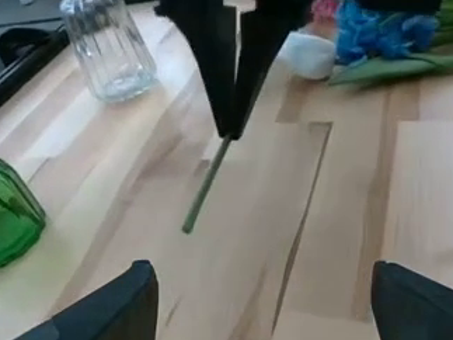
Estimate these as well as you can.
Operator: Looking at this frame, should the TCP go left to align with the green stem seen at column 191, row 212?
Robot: yes
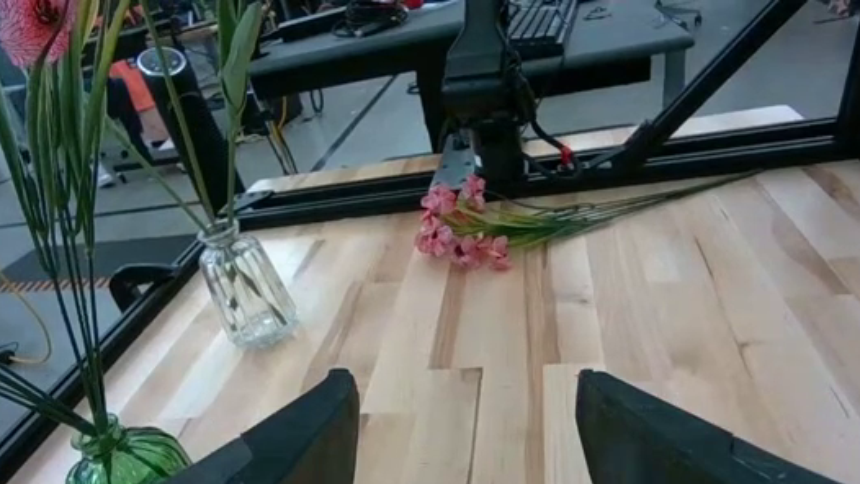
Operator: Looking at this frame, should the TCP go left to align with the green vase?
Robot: yes
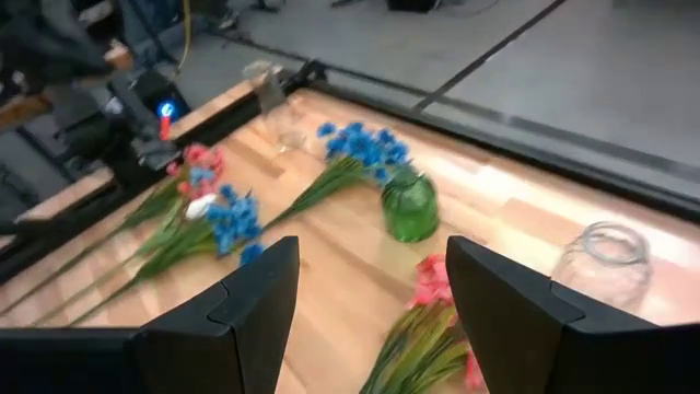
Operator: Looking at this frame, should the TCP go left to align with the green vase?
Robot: no
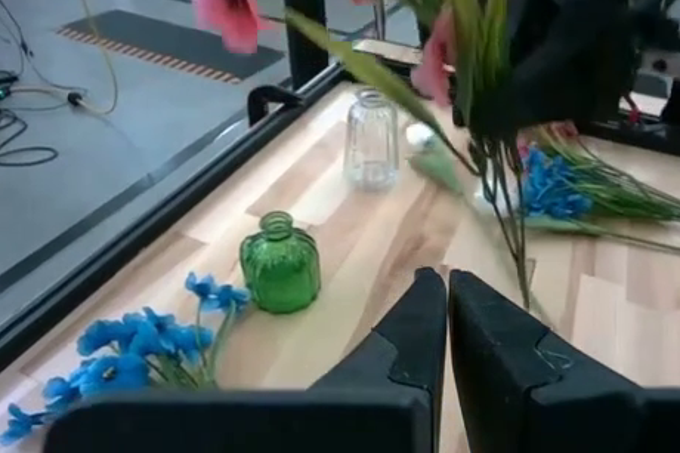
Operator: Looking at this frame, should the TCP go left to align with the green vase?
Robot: yes
